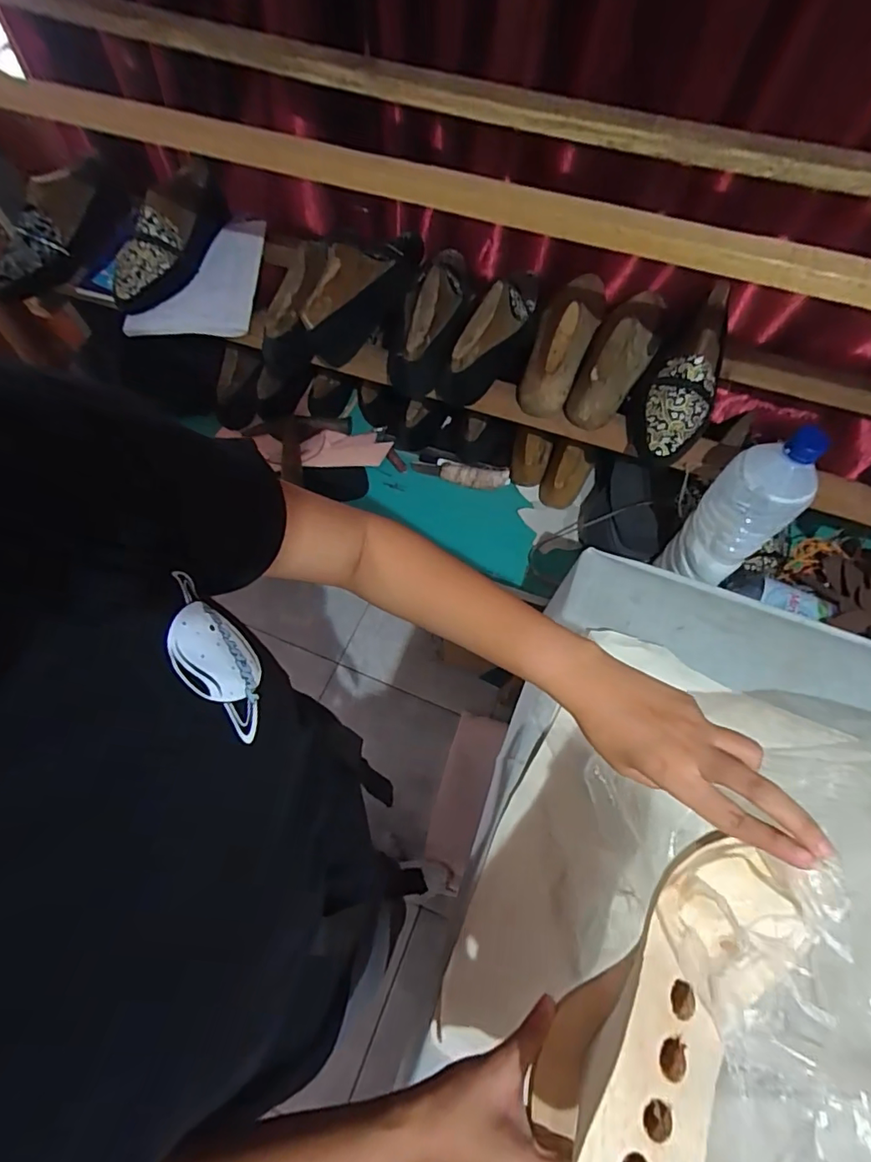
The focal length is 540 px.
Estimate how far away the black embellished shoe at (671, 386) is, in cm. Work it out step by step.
Opposite edges: (730, 288), (630, 445)
Physical span across the line of sight ≈ 22.2 cm
Span in pixels = sqrt((730 - 630)^2 + (445 - 288)^2) = 186 px
Depth = focal length * physical span / span in pixels = 540 * 22.2 / 186 = 64.5 cm
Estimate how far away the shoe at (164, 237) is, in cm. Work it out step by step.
Opposite edges: (210, 170), (122, 313)
Physical span across the line of sight ≈ 22.3 cm
Span in pixels = sqrt((210 - 122)^2 + (313 - 170)^2) = 168 px
Depth = focal length * physical span / span in pixels = 540 * 22.3 / 168 = 71.7 cm
